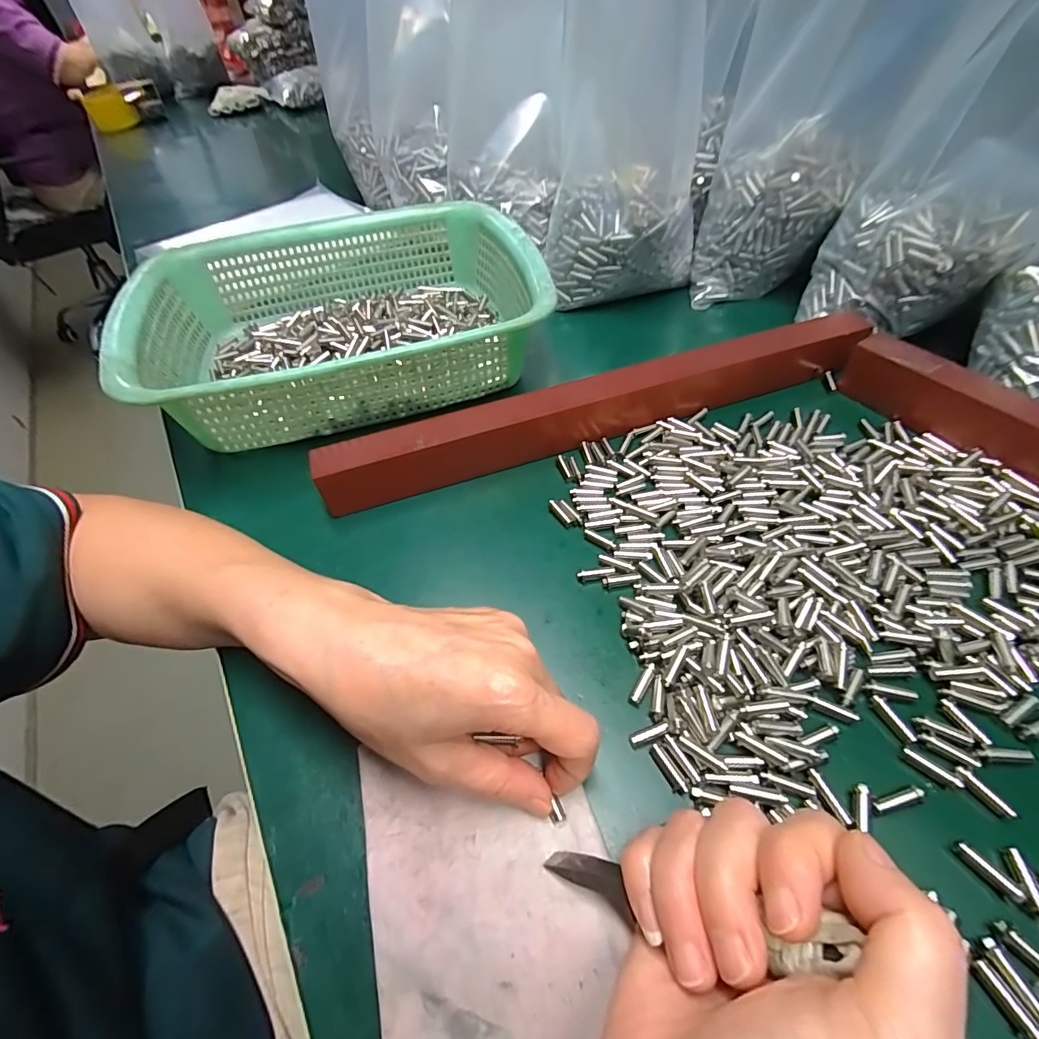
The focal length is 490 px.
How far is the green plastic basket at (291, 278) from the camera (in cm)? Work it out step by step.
Endpoints: (99, 375), (554, 284)
Physical size: about 36.1 cm
Size in the image = sqrt((554 - 99)^2 + (375 - 284)^2) = 464 px
Depth = focal length * physical size / size in the image = 490 * 36.1 / 464 = 38.1 cm
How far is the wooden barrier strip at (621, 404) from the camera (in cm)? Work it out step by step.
Endpoints: (314, 486), (867, 336)
Physical size: about 39.1 cm
Size in the image = sqrt((867 - 314)^2 + (486 - 336)^2) = 573 px
Depth = focal length * physical size / size in the image = 490 * 39.1 / 573 = 33.4 cm
